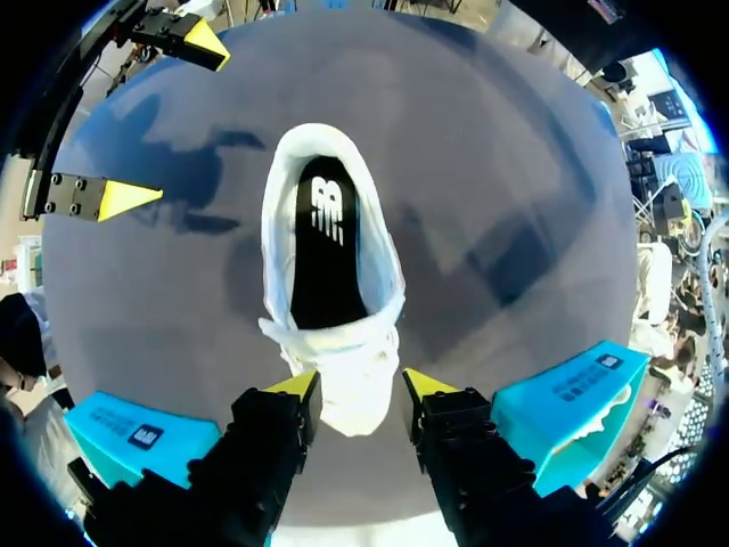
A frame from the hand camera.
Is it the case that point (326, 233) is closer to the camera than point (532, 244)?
Yes.
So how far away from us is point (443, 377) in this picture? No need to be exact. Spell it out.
Twenty-eight centimetres.
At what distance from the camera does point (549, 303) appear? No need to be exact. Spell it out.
Twenty-eight centimetres.
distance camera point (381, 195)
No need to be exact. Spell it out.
Twenty-five centimetres.
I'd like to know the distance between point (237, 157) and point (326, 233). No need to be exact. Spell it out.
Fifteen centimetres.
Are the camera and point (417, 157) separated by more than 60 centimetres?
No.
